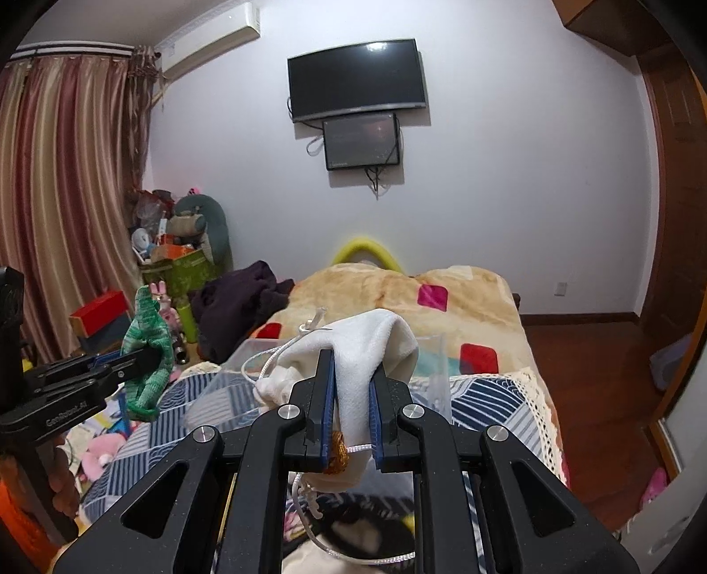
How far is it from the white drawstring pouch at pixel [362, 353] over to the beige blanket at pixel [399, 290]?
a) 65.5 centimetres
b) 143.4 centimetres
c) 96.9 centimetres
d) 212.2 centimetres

a)

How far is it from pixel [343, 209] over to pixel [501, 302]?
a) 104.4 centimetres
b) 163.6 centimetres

a)

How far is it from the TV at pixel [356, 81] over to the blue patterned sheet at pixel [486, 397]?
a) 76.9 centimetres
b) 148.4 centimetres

b)

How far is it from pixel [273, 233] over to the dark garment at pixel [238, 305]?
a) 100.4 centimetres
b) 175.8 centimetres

a)

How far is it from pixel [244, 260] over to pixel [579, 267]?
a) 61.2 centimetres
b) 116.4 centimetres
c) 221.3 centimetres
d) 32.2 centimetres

c)

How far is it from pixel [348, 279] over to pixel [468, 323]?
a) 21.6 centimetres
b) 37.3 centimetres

b)

